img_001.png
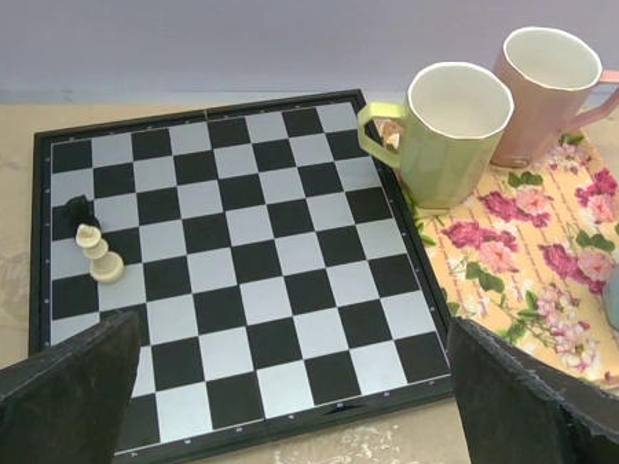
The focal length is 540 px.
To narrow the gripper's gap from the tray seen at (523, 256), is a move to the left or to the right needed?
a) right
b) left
a) right
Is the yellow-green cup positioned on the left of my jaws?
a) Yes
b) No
b) No
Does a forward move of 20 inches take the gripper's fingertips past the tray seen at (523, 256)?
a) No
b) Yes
b) Yes
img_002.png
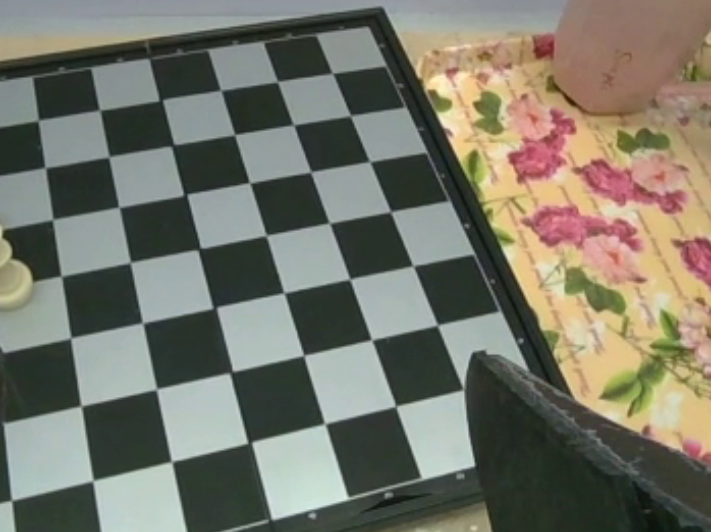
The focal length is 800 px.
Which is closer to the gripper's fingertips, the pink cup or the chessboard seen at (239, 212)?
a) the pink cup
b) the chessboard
b) the chessboard
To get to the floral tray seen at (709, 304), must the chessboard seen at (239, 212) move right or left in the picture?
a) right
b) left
a) right
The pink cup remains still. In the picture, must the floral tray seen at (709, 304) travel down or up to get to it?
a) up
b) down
a) up
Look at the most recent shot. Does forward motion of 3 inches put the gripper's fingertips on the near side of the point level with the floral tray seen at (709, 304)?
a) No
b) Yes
b) Yes
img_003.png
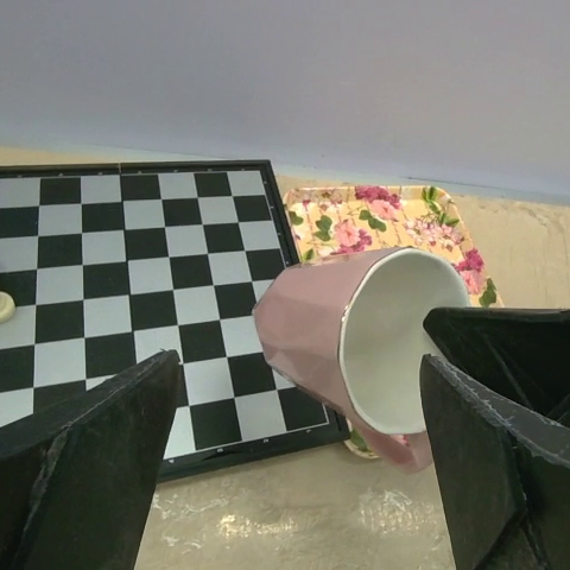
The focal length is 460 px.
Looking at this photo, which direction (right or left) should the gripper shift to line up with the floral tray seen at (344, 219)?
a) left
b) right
b) right
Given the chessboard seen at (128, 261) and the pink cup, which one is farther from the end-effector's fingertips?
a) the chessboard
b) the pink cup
a) the chessboard
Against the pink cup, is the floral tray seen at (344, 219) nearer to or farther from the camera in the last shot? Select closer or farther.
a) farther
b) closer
a) farther
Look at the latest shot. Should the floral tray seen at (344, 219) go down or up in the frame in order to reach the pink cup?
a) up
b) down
b) down
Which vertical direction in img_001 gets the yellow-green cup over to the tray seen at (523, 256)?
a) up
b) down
b) down
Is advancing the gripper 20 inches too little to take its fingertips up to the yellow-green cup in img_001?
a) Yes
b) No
b) No
